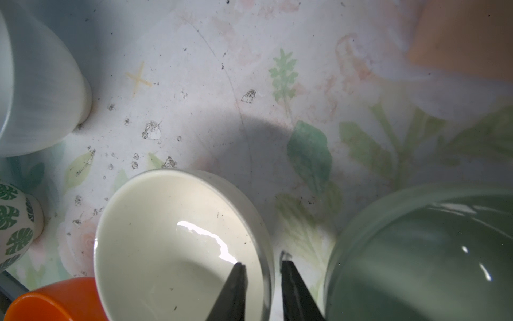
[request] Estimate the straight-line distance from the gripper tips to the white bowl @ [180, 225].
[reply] About 0.080 metres.
